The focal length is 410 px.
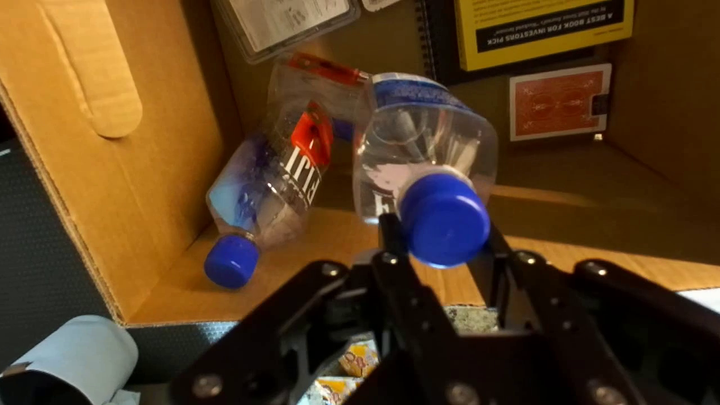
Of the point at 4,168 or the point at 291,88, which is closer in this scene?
the point at 291,88

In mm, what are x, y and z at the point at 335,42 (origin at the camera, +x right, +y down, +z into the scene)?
(-27, -158, 404)

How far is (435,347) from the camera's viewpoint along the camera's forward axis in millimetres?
82

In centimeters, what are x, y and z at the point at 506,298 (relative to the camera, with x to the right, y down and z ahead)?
(4.5, 3.0, 13.0)

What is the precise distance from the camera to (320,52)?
40.9cm

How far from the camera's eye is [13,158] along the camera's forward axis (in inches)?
58.36

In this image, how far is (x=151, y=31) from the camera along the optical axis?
0.315m

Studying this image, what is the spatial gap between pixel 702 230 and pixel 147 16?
0.407 metres

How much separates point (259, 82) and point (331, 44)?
0.283ft

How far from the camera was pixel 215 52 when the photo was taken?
0.411 meters

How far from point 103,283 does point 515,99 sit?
376 mm

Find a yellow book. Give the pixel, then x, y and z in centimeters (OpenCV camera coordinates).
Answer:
[546,28], at (15.9, -15.1, 35.6)

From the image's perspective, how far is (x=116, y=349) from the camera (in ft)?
5.737

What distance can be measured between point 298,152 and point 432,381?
25.6 cm

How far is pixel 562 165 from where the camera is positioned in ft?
1.258

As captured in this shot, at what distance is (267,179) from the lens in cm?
28.5

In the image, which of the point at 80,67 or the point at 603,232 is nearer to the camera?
the point at 80,67

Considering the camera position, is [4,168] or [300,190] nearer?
[300,190]
